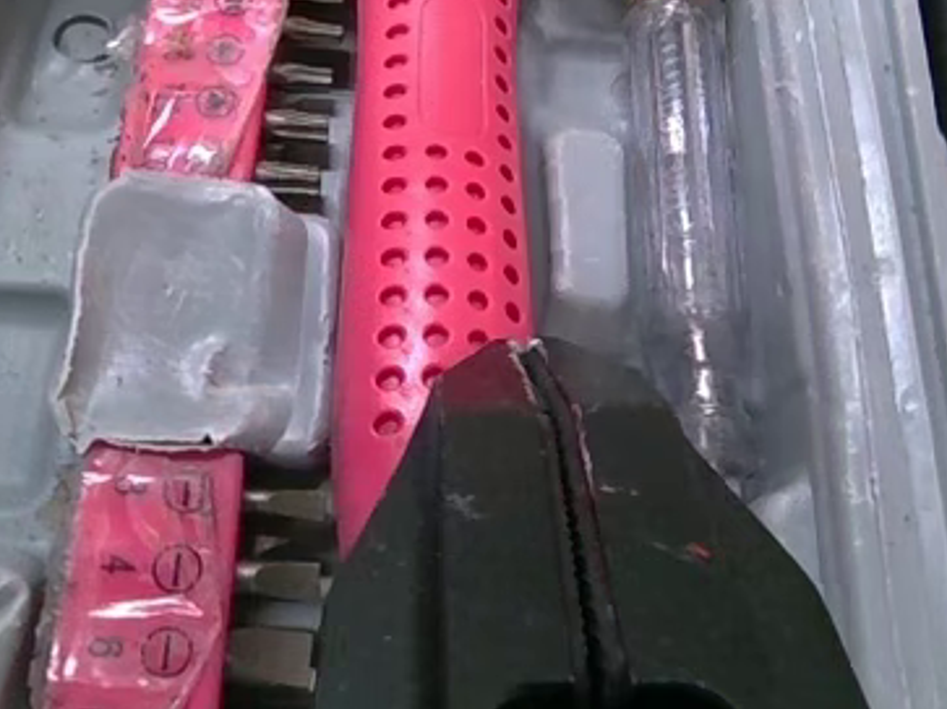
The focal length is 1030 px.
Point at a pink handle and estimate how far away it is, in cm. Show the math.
Position in the image: (436, 272)
Endpoints: (351, 208), (523, 215)
Span in pixels = √((523 - 351)² + (215 - 208)²) = 172 px
Real span ≈ 2.0 cm
Distance = focal length × real span / span in pixels = 1030 × 2.0 / 172 = 12.0 cm
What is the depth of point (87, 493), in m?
0.102
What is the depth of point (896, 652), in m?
0.099
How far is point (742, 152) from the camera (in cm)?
13.0
